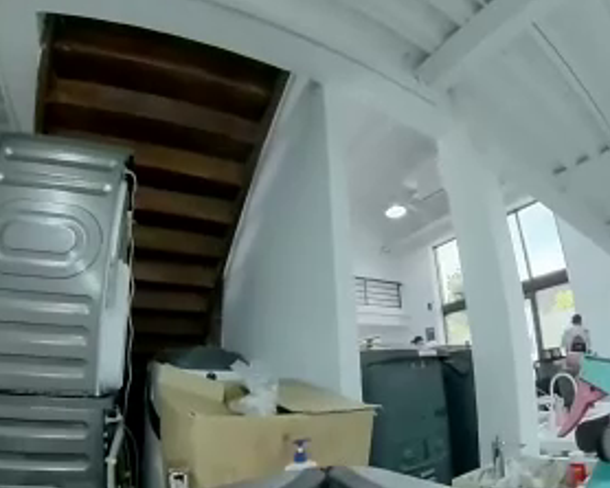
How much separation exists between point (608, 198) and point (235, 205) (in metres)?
4.129

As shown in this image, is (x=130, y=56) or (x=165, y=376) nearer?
(x=165, y=376)

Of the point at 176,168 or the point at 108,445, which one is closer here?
the point at 108,445

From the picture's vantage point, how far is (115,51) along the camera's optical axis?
4.809ft

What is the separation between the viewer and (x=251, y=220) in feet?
8.062

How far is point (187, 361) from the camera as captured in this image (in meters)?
1.561

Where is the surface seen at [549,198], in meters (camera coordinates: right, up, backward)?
(2.363, 0.525, -2.831)

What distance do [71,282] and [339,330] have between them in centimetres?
92.6

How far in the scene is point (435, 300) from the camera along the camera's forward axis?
16.831ft

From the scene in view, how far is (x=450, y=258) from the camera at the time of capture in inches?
205.22

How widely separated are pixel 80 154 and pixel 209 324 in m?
1.884

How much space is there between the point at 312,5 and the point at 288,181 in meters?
0.927

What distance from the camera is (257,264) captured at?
2151 mm

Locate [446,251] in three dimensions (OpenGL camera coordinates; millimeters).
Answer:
(2354, -78, -5291)

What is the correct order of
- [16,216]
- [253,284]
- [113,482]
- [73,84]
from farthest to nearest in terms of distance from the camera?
[253,284] > [73,84] > [16,216] > [113,482]

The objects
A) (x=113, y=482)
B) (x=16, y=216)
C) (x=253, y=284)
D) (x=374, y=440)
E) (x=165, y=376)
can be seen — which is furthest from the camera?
(x=253, y=284)

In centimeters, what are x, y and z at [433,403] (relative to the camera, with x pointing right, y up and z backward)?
(64.1, -77.1, -143.8)

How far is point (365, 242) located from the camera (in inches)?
207.13

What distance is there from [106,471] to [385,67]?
6.917ft

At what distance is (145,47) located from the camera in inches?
61.06

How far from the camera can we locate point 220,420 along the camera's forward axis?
699 millimetres

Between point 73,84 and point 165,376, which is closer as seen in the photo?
point 165,376

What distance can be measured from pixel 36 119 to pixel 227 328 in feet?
6.372
